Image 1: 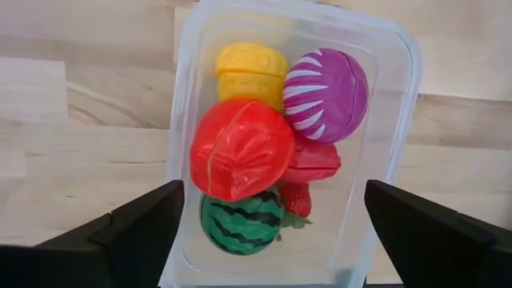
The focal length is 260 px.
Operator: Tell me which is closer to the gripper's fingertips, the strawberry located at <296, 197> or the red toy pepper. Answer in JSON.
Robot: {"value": "red toy pepper"}
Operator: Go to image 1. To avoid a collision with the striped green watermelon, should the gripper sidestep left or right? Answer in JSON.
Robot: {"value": "right"}
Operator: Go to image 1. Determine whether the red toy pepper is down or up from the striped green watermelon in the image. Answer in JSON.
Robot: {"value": "up"}
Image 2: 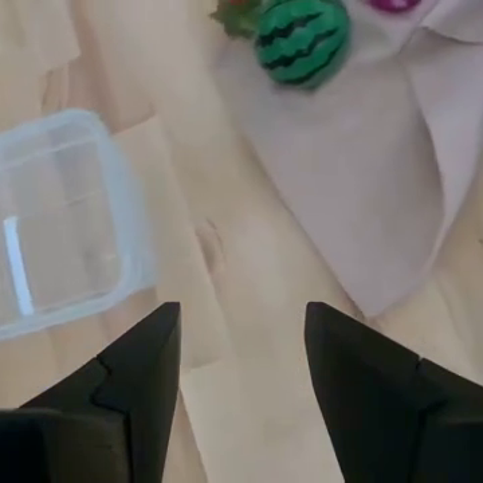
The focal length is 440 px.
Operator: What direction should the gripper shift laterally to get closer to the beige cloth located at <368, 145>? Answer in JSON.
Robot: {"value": "right"}
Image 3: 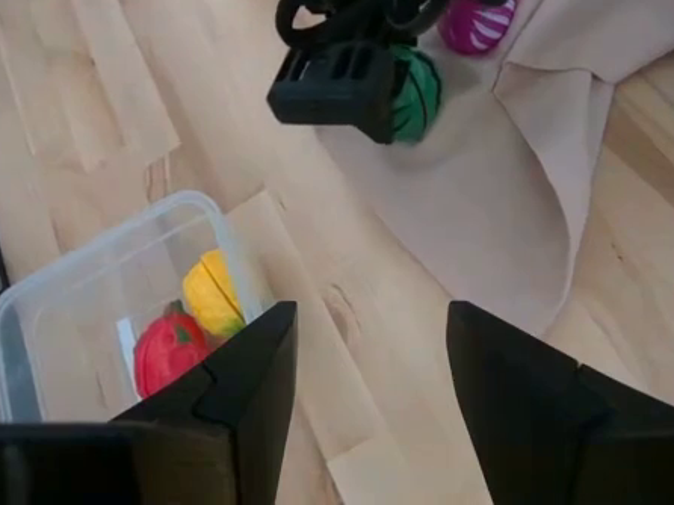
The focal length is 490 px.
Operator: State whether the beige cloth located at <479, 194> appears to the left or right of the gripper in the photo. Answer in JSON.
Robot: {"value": "right"}
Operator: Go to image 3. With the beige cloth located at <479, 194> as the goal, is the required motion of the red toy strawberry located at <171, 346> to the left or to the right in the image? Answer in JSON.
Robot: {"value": "right"}
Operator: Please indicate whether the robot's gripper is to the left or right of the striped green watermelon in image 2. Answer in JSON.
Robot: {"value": "left"}
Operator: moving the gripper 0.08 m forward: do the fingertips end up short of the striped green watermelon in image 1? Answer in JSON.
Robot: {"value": false}
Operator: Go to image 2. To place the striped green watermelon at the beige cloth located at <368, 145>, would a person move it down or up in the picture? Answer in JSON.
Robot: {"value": "down"}
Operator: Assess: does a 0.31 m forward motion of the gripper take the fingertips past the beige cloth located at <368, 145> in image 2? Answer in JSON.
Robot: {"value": true}
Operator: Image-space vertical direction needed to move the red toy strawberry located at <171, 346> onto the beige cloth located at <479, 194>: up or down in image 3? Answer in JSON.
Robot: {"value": "up"}
